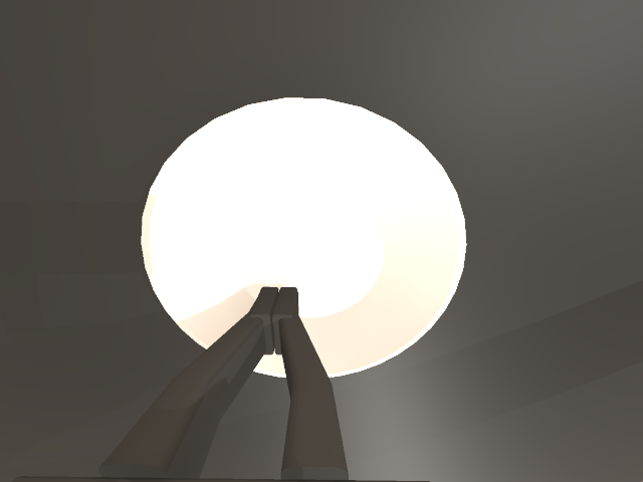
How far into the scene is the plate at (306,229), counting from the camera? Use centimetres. About 11.6 cm
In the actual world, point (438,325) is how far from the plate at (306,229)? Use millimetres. About 113 mm
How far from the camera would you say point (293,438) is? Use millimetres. About 57 mm
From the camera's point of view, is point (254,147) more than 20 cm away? No
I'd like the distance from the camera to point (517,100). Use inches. About 3.8 in
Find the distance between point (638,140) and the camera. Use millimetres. About 104 mm
